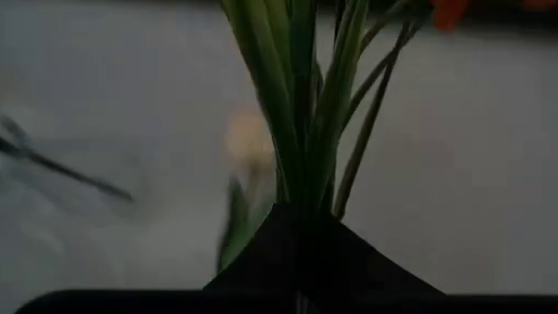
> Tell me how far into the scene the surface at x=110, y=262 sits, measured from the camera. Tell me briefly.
The distance between the lens and the surface at x=110, y=262 is 27.2 centimeters.
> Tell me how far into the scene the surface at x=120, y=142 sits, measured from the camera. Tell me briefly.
The distance between the lens and the surface at x=120, y=142 is 29.4 centimeters.
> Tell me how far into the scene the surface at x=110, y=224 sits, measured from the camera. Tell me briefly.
The distance between the lens and the surface at x=110, y=224 is 28.0 centimeters.
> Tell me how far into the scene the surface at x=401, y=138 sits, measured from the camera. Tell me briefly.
The distance between the lens and the surface at x=401, y=138 is 22.5 centimeters.
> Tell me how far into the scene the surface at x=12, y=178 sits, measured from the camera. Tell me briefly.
The distance between the lens and the surface at x=12, y=178 is 32.7 centimeters.
